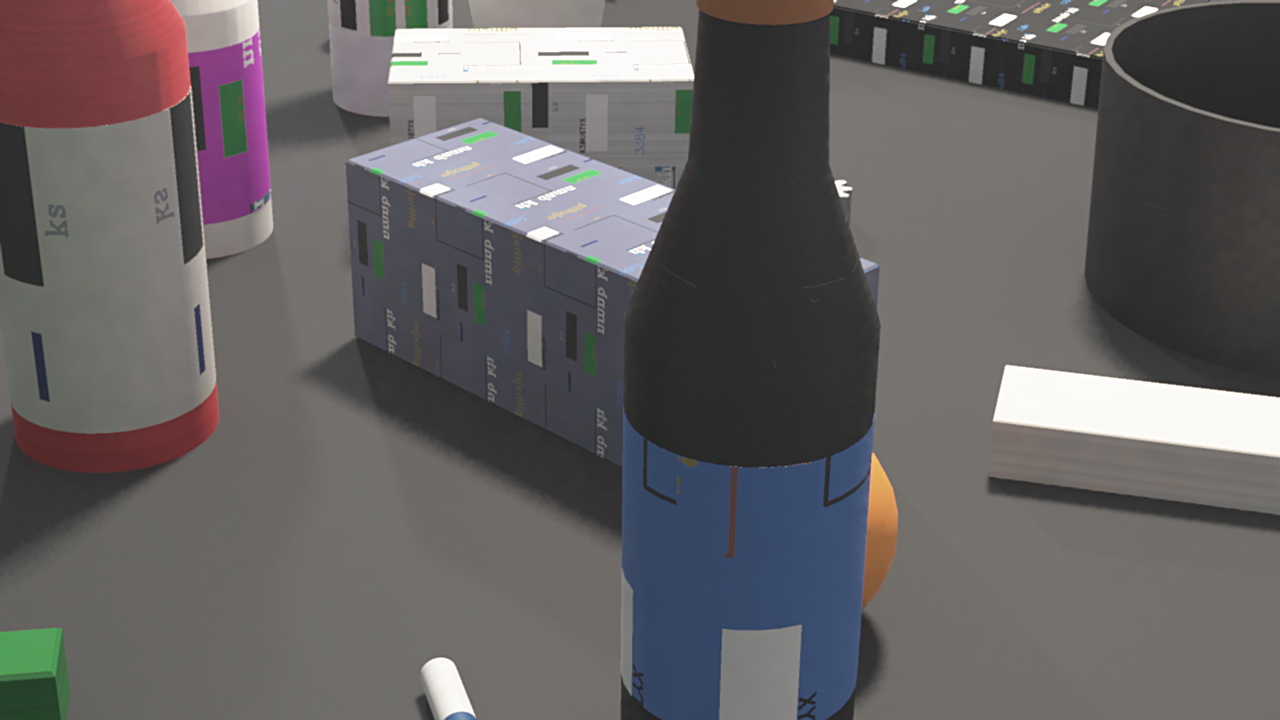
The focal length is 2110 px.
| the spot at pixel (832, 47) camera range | 111.3 cm. |
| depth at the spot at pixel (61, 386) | 69.0 cm. |
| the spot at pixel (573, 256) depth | 69.4 cm. |
